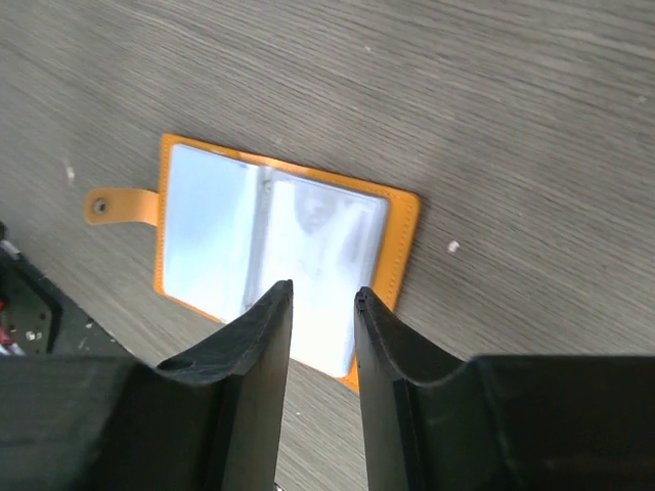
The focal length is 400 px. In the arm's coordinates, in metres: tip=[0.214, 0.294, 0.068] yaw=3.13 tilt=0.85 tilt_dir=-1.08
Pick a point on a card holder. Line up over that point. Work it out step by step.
Card holder: pixel (242, 237)
Spot straight below the gripper: (368, 270)
Error right in the image ≈ -0.075 m
Error up in the image ≈ 0.010 m
Image right, in the arm's axes = (cos(yaw), sin(yaw)) = (cos(3.13), sin(3.13)) = (-1.000, 0.012)
Image up, in the arm's axes = (-sin(yaw), cos(yaw)) = (-0.012, -1.000)
Move = error right × image right + error up × image up = -0.075 × (-1.000, 0.012) + 0.010 × (-0.012, -1.000) = (0.075, -0.011) m
New position = tip + move = (0.214, 0.294) + (0.075, -0.011) = (0.289, 0.283) m
Distance to move = √(0.075² + (-0.011)²) = 0.076 m
Lined up to begin with (within 0.02 m)? 0.076 ≥ 0.02, so no
